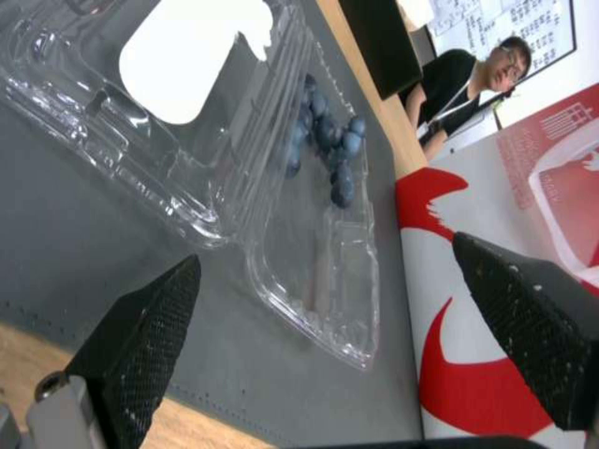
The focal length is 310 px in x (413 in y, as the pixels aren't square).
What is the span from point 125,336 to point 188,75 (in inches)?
3.51

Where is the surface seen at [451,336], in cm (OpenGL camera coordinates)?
(16.3, -8.2, -31.7)

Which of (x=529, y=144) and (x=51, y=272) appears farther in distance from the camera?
(x=529, y=144)

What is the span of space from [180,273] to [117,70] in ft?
0.277

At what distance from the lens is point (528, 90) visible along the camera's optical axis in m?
2.369

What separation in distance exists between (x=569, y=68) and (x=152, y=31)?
3081mm

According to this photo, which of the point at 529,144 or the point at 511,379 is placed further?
the point at 529,144

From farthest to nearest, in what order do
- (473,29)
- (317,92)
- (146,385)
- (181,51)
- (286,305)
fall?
(473,29) > (317,92) > (286,305) > (181,51) > (146,385)

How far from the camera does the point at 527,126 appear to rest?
348 mm

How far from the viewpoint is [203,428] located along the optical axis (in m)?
0.126

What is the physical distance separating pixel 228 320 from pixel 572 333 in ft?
0.414

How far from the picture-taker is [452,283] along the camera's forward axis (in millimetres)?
335

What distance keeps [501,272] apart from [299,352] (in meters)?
0.120

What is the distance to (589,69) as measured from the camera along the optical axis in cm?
218.3

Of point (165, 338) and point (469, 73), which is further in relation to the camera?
point (469, 73)

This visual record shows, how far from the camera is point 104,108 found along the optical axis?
4.95 inches

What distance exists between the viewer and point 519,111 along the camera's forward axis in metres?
2.455

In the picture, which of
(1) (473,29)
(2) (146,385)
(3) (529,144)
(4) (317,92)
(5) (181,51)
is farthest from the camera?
(1) (473,29)

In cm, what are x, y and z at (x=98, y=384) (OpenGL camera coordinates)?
(-4.4, -2.5, -6.7)

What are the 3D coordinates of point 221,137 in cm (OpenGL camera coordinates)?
(-4.3, 4.1, -17.6)

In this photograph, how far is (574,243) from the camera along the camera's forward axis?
26.7 centimetres

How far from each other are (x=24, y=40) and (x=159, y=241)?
71mm

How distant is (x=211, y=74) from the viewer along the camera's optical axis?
143 mm
